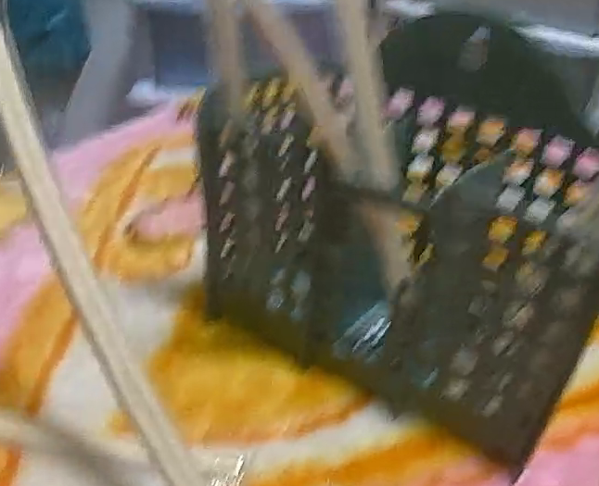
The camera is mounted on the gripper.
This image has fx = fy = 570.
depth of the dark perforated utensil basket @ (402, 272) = 8.2 inches
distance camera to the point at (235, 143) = 9.2 inches
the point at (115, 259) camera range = 13.2 inches
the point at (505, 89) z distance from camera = 8.9 inches
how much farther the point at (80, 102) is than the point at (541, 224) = 40.2 inches
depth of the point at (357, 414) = 9.1 inches
